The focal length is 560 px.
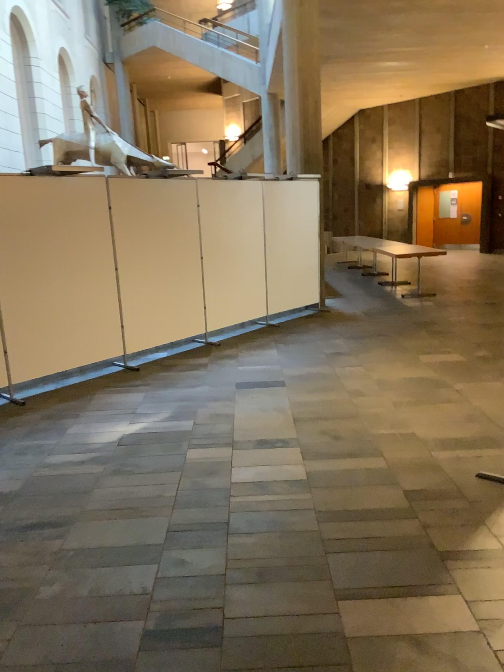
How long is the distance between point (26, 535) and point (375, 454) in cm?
206

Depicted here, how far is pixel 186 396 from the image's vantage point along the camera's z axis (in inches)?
191

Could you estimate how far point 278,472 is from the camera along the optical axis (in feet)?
11.0

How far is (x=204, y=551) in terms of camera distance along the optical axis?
2598 mm

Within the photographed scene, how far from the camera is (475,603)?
2.18 metres

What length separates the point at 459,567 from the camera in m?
2.40

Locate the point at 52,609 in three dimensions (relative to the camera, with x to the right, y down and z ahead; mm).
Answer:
(-803, 1135, 2262)

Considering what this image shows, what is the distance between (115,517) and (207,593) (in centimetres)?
82

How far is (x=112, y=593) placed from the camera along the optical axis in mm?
2334

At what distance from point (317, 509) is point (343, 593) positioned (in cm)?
66

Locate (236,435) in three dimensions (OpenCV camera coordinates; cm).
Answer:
(-10, 76, 395)

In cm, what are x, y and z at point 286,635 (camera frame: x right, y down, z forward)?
(13, 113, 206)

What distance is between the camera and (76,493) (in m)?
3.20

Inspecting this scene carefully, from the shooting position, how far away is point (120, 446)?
382 cm

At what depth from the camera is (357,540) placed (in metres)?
2.62
